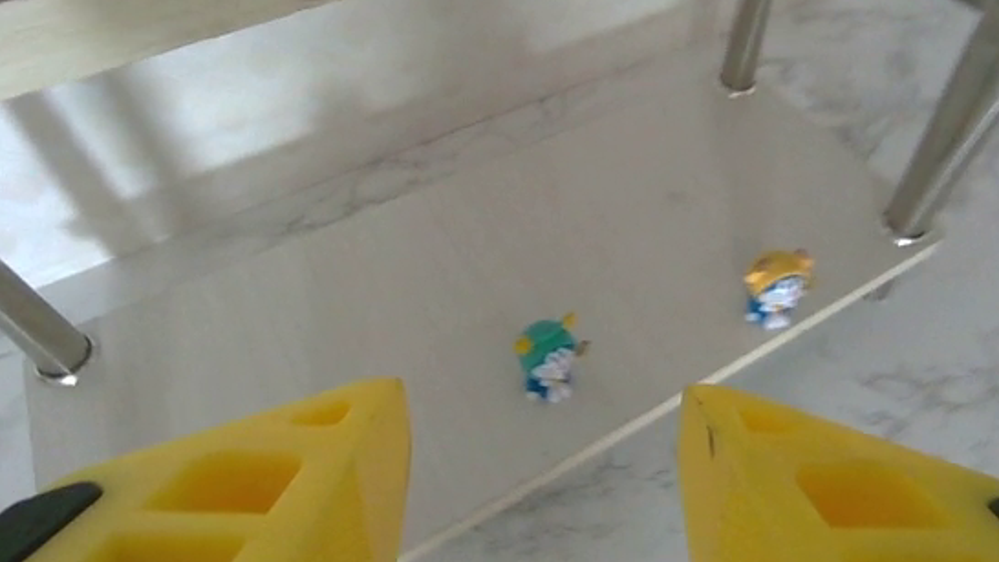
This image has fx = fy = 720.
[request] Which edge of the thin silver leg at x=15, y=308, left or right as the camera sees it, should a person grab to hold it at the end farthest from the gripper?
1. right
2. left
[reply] 2
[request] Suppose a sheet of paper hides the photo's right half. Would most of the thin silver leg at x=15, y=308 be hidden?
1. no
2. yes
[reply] 1
